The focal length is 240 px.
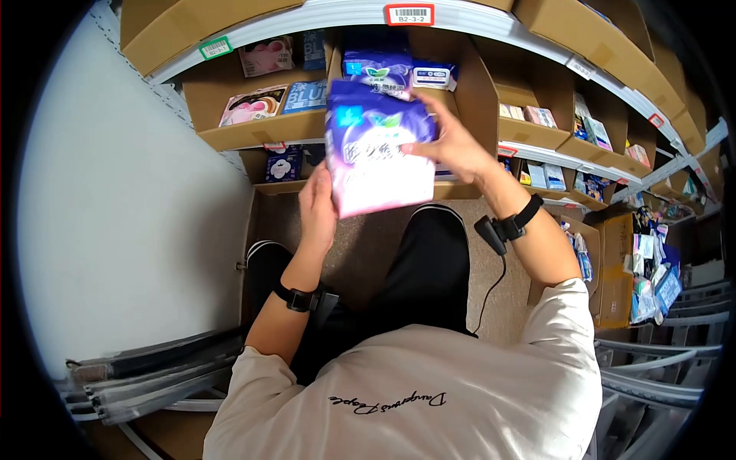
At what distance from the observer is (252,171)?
782mm

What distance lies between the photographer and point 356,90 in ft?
0.973

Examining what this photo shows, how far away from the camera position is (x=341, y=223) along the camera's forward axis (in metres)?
1.017

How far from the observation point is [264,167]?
86.4 centimetres

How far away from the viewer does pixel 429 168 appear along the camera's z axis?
0.352 meters

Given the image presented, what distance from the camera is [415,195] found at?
0.363 meters

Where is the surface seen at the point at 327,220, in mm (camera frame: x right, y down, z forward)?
(-75, -10, 330)

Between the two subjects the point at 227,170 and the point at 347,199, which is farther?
the point at 227,170

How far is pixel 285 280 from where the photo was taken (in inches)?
13.73

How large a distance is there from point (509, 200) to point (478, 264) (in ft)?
2.462

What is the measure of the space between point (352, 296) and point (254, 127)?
0.687 meters

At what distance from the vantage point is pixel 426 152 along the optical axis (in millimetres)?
315

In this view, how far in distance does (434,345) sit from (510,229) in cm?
21.5

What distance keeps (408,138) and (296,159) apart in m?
0.669

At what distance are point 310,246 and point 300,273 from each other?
0.167 feet

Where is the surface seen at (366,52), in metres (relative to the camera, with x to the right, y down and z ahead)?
(-0.032, -0.390, 0.421)

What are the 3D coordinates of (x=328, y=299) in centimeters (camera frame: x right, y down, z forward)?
(-8.6, 11.9, 37.2)

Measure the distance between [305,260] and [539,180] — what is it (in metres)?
0.995

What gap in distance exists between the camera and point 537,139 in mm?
510
